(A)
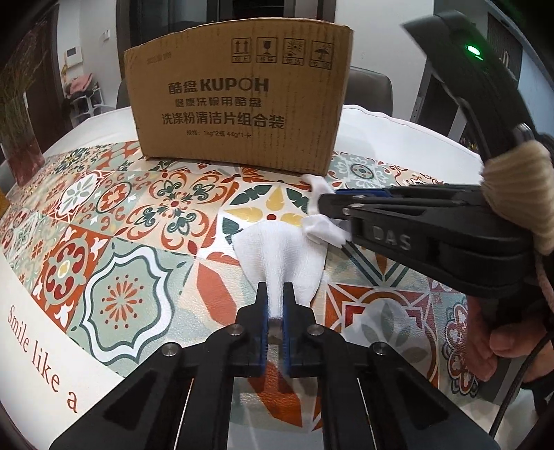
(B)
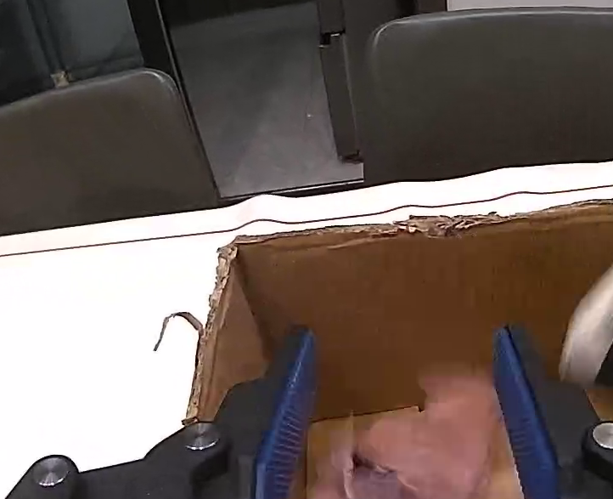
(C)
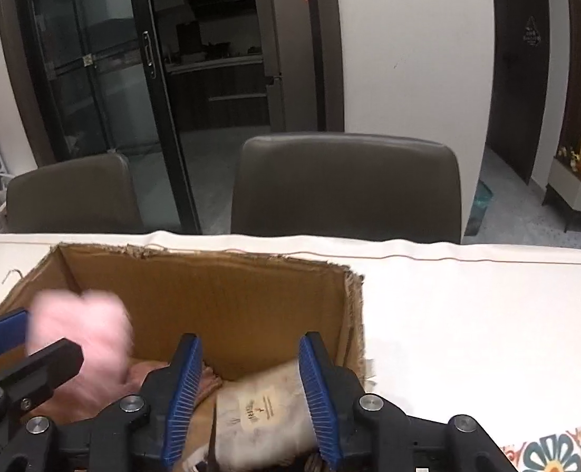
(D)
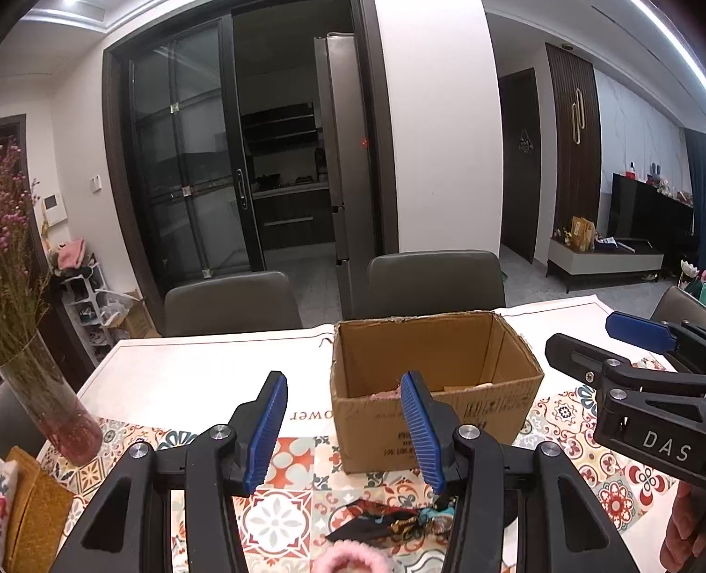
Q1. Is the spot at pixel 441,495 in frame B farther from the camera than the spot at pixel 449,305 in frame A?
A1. yes

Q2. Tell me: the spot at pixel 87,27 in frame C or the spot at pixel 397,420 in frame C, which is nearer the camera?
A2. spot at pixel 397,420 in frame C

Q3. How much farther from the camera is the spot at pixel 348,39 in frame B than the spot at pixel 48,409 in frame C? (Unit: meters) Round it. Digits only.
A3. 1.29

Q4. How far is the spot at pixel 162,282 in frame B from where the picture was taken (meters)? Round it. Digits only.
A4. 0.43

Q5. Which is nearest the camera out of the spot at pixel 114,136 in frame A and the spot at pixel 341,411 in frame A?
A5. spot at pixel 341,411 in frame A

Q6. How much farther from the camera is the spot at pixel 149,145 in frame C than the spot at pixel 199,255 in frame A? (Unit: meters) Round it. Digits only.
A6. 1.26

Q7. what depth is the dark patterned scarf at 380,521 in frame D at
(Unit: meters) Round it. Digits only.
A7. 0.24

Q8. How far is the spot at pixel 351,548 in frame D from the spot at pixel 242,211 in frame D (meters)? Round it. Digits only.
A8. 1.48

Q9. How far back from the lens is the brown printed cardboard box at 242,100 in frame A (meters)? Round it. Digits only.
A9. 0.16

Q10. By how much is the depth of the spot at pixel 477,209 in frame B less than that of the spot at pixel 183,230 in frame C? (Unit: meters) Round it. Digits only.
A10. 1.23

